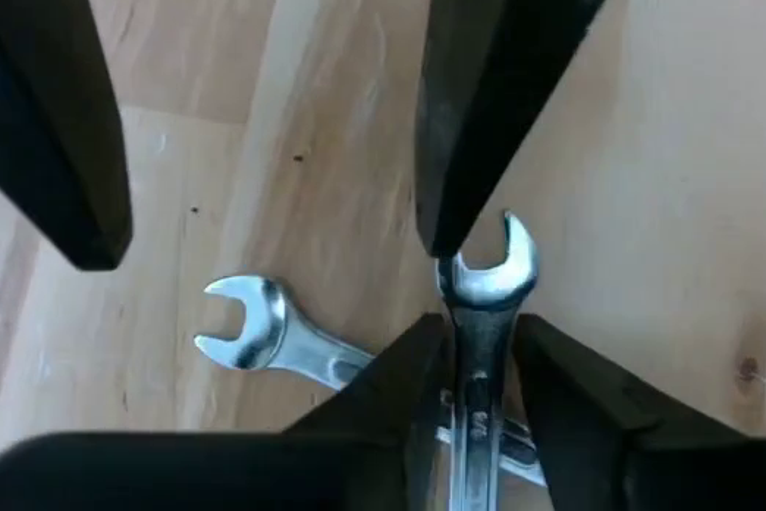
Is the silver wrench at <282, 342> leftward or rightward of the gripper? left
